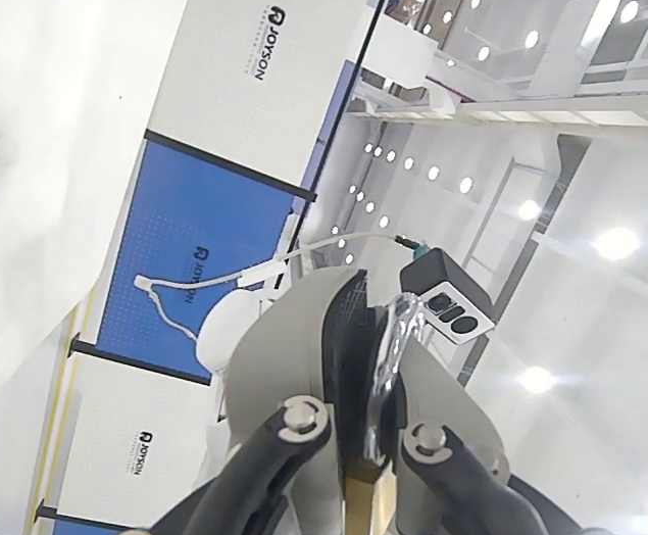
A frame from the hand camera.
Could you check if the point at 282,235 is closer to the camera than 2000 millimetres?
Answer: No.
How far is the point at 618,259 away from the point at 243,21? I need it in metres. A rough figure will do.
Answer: 5.95
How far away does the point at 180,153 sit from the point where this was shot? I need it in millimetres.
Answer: 3155
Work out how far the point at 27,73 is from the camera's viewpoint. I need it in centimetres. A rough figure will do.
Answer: 31
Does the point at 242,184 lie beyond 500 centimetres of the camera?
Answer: No.
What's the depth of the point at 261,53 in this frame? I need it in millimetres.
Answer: 3000
